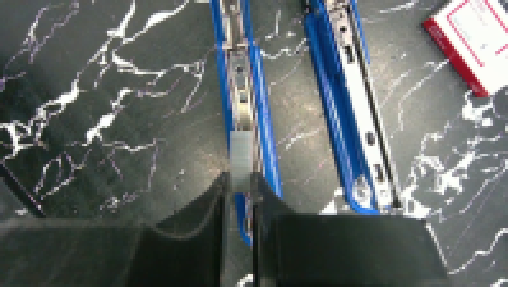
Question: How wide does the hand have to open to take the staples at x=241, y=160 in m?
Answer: around 0.012 meters

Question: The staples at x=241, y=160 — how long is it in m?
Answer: around 0.035 meters

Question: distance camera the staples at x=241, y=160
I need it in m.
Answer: around 0.145 meters

